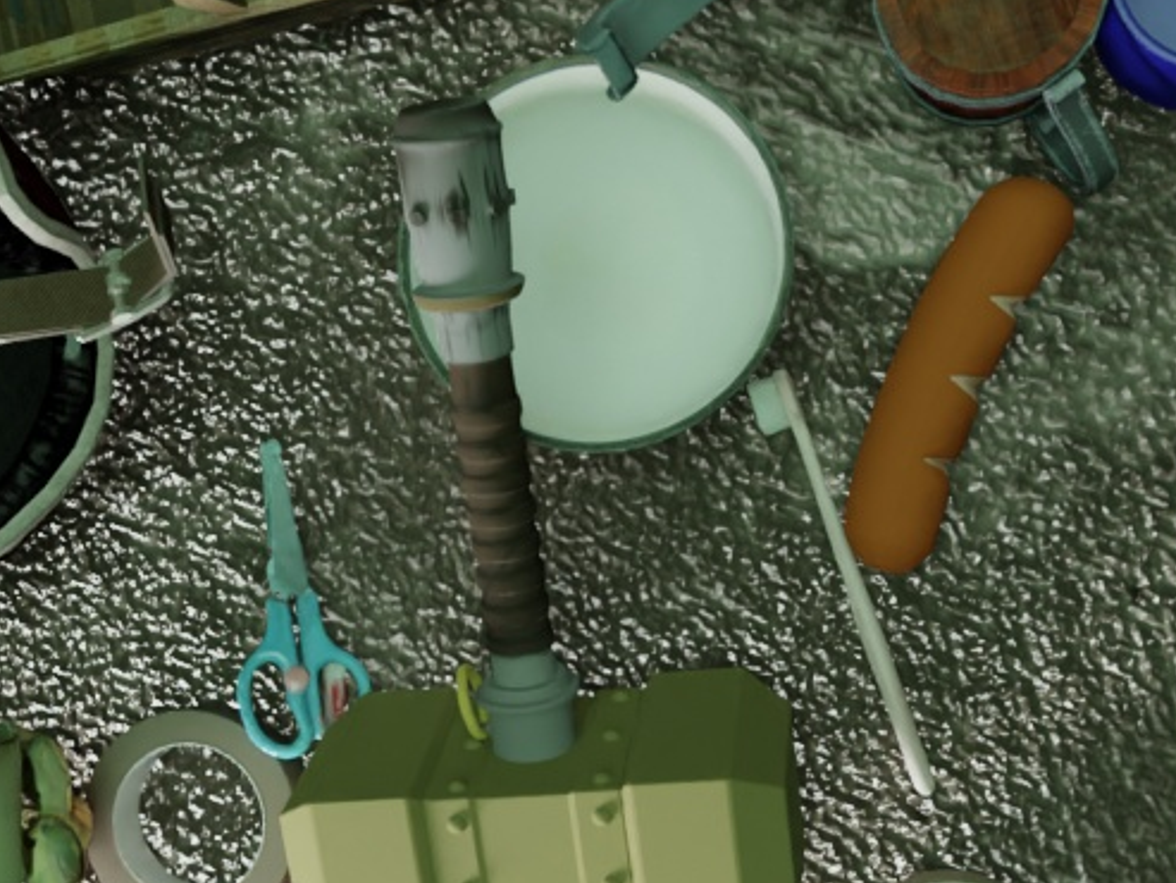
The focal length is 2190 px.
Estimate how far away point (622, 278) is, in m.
0.832
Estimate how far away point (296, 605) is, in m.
0.908
